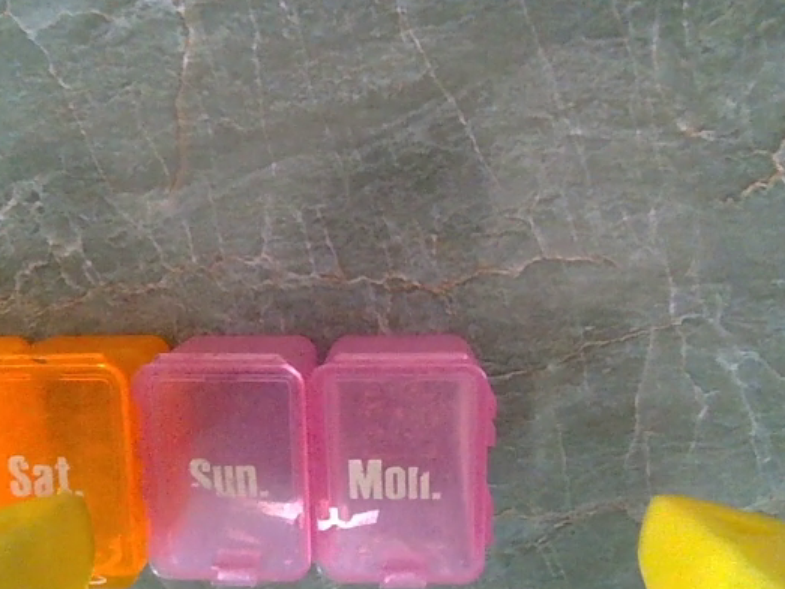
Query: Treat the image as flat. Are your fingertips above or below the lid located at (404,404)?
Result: below
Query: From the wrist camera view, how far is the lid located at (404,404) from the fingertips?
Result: 0.8 inches
